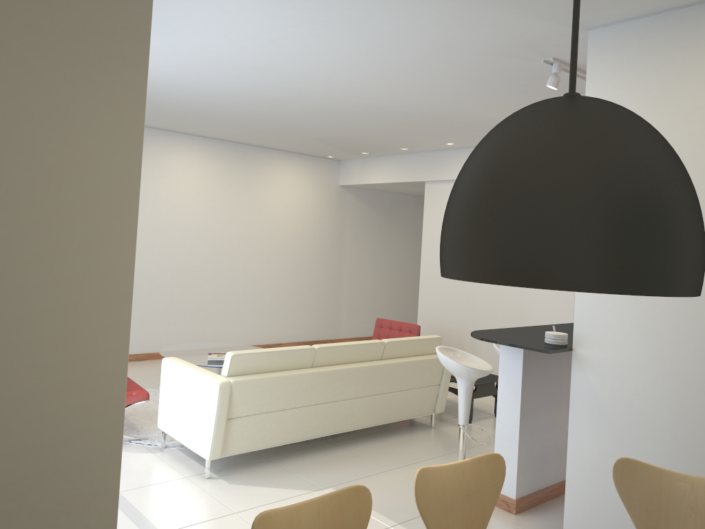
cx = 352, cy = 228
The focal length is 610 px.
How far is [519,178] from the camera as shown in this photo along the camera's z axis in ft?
4.15

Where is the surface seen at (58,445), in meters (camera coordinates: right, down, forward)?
(-1.05, 0.78, 2.18)

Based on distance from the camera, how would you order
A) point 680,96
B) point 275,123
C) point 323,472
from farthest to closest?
point 275,123 → point 323,472 → point 680,96

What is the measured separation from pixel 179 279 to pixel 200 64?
4.30m

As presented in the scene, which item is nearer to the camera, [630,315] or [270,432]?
[630,315]

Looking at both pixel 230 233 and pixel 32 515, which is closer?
pixel 32 515

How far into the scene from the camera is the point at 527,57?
174 inches

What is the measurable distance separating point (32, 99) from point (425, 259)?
7.36m

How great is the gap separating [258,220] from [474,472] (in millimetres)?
7275

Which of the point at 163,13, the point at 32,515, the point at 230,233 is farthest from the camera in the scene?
the point at 230,233

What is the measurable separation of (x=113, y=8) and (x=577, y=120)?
1.79 m

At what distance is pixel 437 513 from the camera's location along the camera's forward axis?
2444 millimetres

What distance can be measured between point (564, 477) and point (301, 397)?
2079 millimetres

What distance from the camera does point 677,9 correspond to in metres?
3.41

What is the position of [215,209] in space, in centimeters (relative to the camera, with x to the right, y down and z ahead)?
(-203, -28, 901)

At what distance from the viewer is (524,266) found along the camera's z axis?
1227 mm

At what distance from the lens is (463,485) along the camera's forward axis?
256 centimetres

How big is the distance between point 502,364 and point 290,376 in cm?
160

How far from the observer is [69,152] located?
2.18m

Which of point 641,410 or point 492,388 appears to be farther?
point 492,388

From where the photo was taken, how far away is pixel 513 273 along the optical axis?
1.24 m

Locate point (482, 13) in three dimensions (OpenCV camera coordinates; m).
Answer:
(0.78, -1.29, 3.66)

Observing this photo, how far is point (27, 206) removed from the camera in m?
2.10
